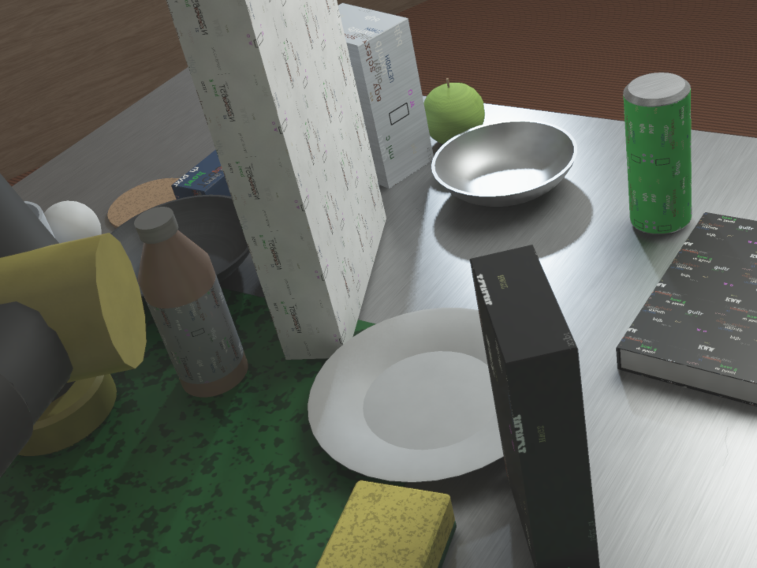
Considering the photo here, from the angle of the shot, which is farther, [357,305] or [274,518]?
[357,305]

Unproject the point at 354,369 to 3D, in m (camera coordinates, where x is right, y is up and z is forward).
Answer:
(-0.019, -0.068, 0.789)

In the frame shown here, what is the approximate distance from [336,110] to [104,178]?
17.61 inches

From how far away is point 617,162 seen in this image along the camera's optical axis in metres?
0.98

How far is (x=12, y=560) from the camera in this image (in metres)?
0.71

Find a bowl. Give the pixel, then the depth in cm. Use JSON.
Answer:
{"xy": [505, 162], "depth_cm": 101.2}

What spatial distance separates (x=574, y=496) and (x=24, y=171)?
9.940ft

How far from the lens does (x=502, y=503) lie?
2.199 ft

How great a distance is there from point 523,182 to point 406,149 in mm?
127

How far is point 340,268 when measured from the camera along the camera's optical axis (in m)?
0.81

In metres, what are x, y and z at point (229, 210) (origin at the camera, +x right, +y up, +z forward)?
(-0.150, 0.074, 0.998)

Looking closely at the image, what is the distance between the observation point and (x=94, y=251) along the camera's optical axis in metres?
0.54

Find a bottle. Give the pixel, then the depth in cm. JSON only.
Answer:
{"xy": [188, 307], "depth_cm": 76.0}

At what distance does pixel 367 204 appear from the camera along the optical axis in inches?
35.75

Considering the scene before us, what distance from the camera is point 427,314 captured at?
32.24 inches

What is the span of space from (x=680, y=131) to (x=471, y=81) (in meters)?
2.42

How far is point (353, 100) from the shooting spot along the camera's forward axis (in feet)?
2.88

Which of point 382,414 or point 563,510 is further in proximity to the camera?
point 382,414

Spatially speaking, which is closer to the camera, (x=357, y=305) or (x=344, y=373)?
(x=344, y=373)
